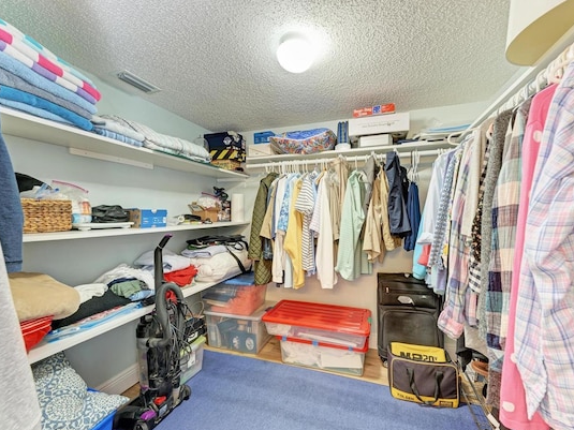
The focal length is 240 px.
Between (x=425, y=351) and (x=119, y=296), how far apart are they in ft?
6.86

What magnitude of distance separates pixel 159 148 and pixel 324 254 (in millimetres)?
1389

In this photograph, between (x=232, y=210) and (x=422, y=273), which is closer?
(x=422, y=273)

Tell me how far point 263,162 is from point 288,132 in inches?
14.9

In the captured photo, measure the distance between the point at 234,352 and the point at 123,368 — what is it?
811 millimetres

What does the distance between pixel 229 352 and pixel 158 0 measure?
2.46 m

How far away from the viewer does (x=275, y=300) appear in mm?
2583

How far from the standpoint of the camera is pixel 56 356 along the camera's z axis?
130 centimetres

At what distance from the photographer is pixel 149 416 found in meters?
1.44

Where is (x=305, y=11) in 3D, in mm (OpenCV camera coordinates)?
(90, -929, 1069)

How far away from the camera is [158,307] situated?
56.6 inches

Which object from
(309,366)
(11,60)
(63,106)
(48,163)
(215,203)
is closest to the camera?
(11,60)

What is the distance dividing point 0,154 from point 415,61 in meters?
1.85

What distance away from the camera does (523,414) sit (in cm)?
56

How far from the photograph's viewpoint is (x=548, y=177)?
0.48m

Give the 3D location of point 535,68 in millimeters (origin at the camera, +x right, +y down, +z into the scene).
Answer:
(821, -484, 711)

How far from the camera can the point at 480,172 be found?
90 centimetres

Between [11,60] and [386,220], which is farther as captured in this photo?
[386,220]

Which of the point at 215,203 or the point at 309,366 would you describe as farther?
the point at 215,203

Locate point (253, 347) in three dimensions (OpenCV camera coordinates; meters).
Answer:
(-0.28, 1.18, 2.18)

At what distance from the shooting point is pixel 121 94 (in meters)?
1.83

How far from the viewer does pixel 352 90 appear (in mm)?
1728

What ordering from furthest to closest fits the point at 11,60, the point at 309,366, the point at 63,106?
the point at 309,366 > the point at 63,106 > the point at 11,60
